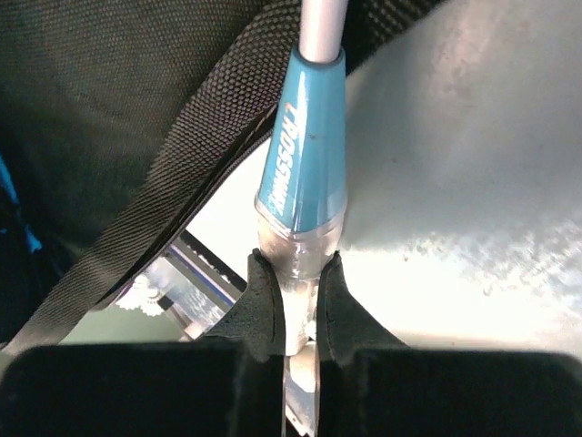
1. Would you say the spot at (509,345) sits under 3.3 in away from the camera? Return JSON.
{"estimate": false}
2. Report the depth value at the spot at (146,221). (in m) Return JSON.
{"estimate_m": 0.138}
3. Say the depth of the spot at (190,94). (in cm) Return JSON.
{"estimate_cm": 11.1}
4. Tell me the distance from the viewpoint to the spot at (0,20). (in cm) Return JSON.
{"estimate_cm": 11.8}
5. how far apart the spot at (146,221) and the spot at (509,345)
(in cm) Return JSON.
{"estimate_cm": 12.6}
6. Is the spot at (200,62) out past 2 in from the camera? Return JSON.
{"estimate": true}
